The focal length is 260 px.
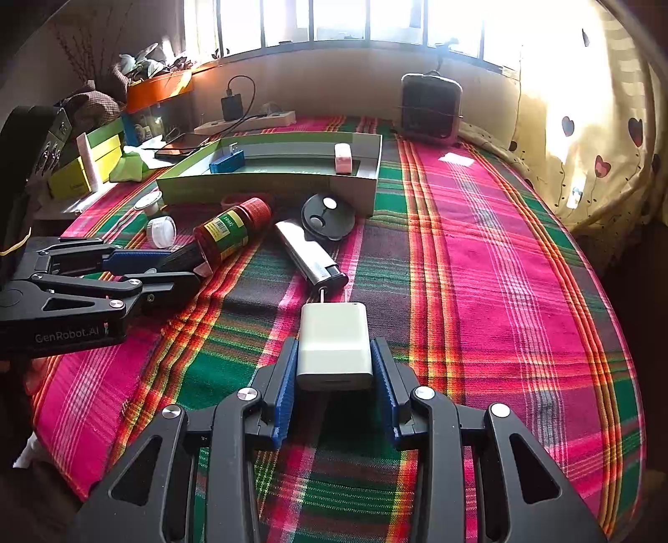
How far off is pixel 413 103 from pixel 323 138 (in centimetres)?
20.3

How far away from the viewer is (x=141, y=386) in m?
0.11

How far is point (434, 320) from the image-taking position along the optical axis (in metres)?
0.14

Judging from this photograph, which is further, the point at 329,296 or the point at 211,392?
the point at 329,296

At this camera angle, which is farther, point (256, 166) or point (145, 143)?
point (145, 143)

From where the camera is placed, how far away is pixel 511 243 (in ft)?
0.64

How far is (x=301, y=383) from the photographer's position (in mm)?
104

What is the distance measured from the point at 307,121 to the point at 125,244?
1.598ft

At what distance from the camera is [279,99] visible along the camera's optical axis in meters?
0.55

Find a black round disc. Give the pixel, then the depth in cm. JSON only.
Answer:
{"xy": [328, 216], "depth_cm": 18.8}

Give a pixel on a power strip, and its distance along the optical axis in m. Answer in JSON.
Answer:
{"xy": [251, 121], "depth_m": 0.488}

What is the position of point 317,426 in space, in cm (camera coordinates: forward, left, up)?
(10.2, 0.7, -6.6)

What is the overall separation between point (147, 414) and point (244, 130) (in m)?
0.58

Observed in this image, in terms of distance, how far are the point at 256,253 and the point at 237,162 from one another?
19.2 centimetres

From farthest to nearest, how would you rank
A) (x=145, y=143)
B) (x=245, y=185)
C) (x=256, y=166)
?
(x=145, y=143) > (x=256, y=166) > (x=245, y=185)

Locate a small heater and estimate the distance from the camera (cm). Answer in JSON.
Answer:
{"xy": [432, 107], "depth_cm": 34.6}

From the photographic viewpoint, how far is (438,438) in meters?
0.06

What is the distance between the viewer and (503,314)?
14.1cm

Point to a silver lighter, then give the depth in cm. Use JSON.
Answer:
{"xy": [311, 253], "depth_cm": 16.8}

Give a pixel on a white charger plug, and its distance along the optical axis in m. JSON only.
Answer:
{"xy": [334, 347], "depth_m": 0.109}

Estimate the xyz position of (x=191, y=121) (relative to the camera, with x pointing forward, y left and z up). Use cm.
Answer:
(61.7, 44.9, 50.9)

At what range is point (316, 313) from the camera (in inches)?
4.81

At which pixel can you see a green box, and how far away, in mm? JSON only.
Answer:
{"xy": [267, 186], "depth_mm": 213}
